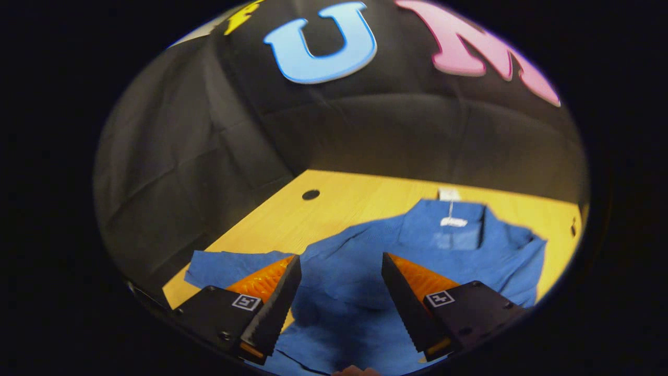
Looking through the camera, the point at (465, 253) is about 17.5 cm away.
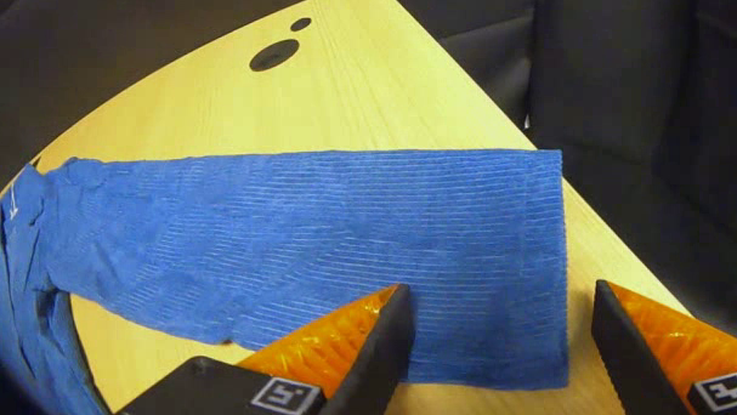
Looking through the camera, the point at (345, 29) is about 33.1 cm away.
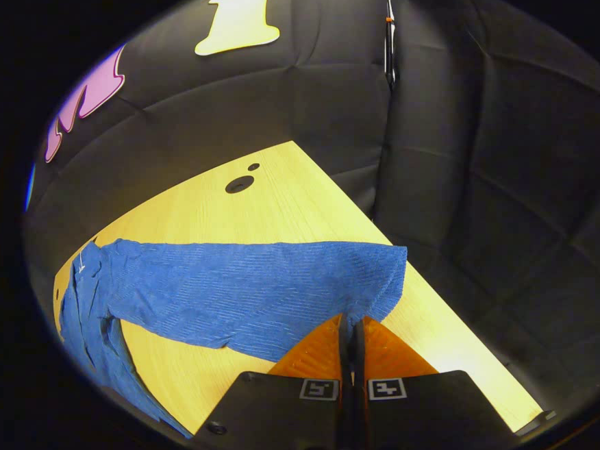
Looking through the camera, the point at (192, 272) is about 22.4 cm away.
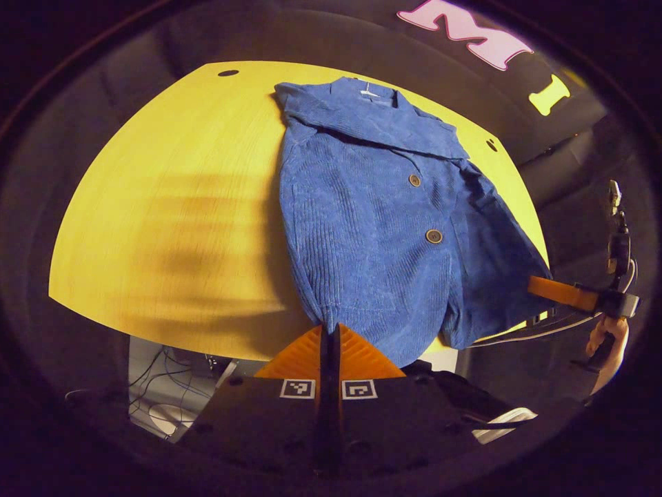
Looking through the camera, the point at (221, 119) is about 28.3 cm away.
